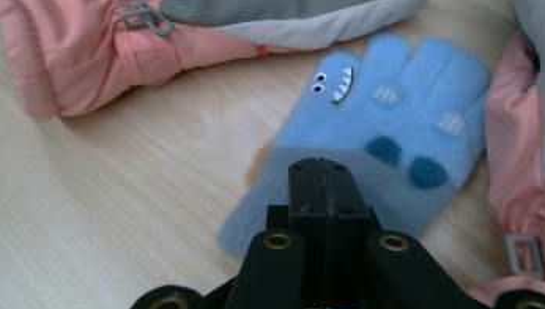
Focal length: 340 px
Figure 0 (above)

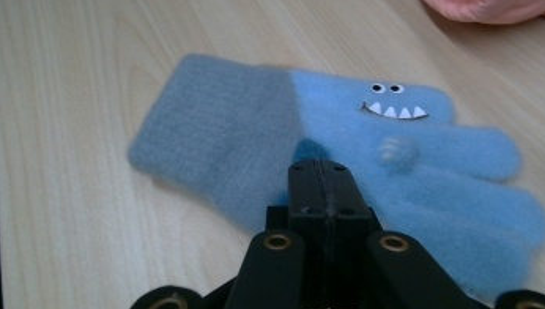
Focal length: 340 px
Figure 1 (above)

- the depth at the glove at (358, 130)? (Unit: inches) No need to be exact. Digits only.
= 5
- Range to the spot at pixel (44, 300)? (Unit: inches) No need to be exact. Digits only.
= 5
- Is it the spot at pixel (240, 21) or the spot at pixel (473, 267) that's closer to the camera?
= spot at pixel (473, 267)
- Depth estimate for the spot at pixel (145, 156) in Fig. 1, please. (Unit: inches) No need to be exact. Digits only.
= 5
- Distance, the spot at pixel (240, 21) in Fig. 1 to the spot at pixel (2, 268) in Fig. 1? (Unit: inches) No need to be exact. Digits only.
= 6
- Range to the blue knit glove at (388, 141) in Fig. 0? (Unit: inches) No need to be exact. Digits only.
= 5
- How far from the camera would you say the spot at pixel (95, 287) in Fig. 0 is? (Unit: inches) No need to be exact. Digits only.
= 5
